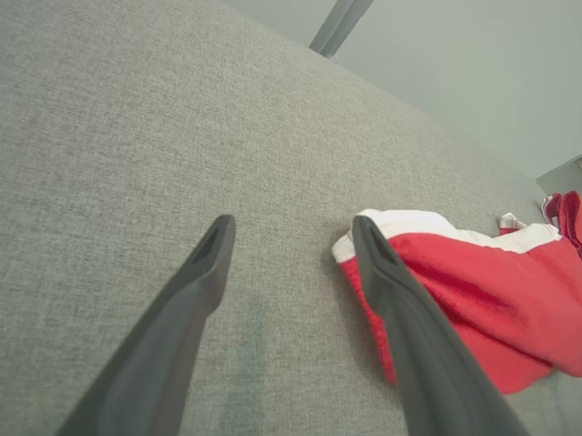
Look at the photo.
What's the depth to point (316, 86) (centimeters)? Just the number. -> 29
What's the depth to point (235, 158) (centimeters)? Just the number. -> 18
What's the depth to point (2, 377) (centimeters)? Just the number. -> 9
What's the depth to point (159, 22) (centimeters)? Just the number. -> 21
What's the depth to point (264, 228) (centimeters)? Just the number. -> 17
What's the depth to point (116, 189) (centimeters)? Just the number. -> 14
